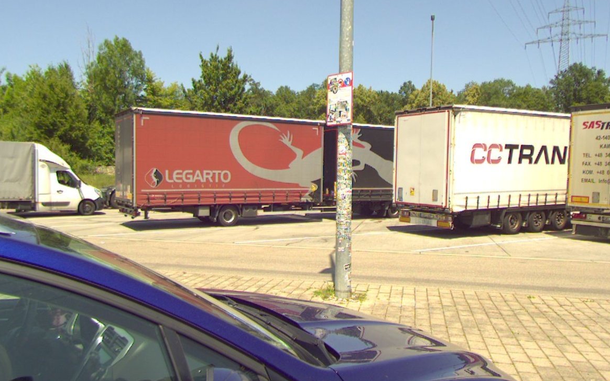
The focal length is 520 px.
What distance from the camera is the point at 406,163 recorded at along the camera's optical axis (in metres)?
17.6

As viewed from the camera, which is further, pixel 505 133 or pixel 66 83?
pixel 66 83

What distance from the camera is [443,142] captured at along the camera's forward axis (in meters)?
15.8

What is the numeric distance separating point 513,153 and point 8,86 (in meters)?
41.0

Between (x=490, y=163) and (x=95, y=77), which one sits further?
(x=95, y=77)

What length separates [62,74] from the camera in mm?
41715

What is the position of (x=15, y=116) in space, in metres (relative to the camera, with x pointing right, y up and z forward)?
(-21.23, 5.25, 36.76)

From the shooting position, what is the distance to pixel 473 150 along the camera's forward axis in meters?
16.7

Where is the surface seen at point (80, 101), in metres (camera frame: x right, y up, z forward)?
(-16.02, 6.06, 36.01)

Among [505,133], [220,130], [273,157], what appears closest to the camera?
[505,133]

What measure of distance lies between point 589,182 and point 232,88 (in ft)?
107

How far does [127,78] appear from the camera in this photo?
40.1 meters

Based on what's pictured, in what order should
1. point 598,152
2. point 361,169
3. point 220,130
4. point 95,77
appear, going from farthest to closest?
point 95,77 > point 361,169 > point 220,130 > point 598,152

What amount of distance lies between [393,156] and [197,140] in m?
6.92

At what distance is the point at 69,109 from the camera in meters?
35.9

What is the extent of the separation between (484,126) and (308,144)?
6.87m

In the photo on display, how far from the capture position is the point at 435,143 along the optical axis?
1641 centimetres

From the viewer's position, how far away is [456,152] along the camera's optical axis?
642 inches

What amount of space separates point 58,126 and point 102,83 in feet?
21.9

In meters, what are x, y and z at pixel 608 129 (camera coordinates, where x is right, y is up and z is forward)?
(8.90, 1.73, 15.75)

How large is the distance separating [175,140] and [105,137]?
24775mm

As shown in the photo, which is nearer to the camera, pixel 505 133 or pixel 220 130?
pixel 505 133

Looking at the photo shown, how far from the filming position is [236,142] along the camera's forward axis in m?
19.1
